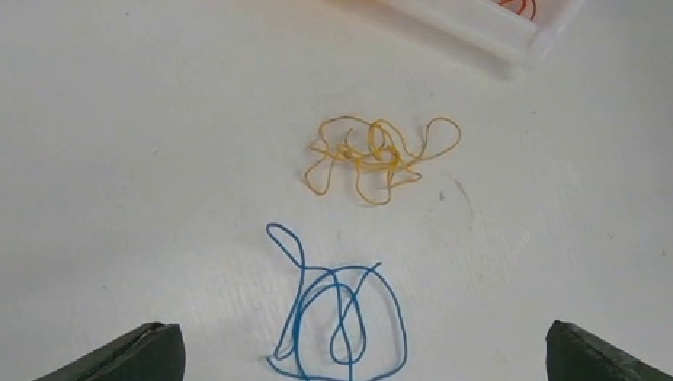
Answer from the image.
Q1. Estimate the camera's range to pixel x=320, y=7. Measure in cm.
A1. It's about 41.2cm away.

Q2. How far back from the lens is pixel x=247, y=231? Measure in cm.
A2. It's 37.1cm away.

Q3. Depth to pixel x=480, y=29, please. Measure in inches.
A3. Looks like 16.1in.

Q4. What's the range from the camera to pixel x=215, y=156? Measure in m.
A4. Looks like 0.374m.

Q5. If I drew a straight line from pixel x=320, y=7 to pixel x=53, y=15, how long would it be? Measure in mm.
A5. Close to 154mm.

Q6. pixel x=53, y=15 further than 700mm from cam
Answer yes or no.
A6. no

